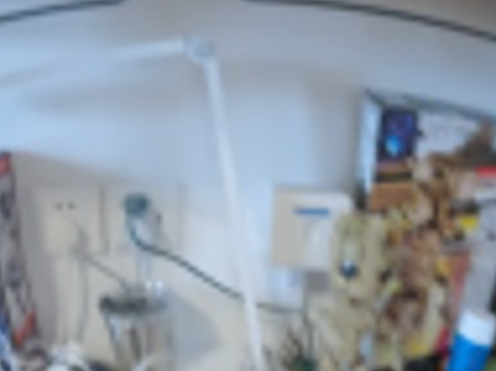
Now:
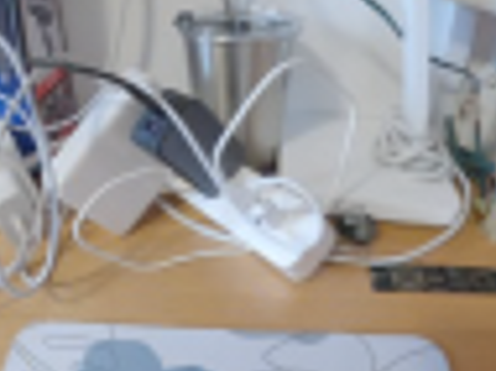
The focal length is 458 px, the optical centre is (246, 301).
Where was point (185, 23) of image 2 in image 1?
[105, 306]
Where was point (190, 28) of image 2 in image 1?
[109, 311]
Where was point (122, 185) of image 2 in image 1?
out of view
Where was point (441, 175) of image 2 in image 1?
out of view
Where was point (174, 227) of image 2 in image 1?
out of view
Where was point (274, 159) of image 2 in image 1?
out of view
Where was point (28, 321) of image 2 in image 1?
out of view
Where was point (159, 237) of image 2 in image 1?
out of view
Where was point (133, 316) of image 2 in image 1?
out of view
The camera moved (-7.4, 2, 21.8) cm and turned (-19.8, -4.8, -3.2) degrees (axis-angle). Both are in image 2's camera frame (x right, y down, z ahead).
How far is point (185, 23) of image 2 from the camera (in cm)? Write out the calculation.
In image 1: (105, 306)
Lens distortion: too large to triangulate
Depth ≈ 28.2 cm
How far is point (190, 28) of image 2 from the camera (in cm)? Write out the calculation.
In image 1: (109, 311)
Lens distortion: too large to triangulate
Depth ≈ 27.9 cm
